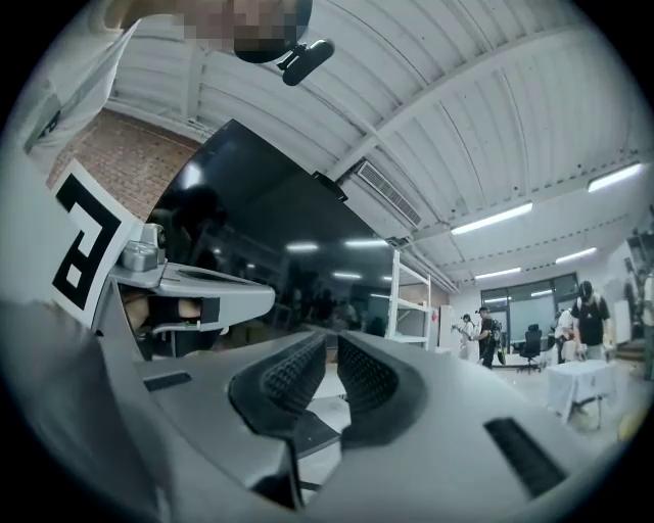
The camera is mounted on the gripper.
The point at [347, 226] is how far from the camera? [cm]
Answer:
59.1cm
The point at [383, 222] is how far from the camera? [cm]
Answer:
212.1cm
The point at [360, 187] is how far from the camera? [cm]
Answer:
169.3cm
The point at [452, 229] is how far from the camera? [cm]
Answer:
177.4cm
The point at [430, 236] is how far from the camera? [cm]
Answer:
234.7cm
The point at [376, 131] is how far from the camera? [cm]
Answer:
113.1cm
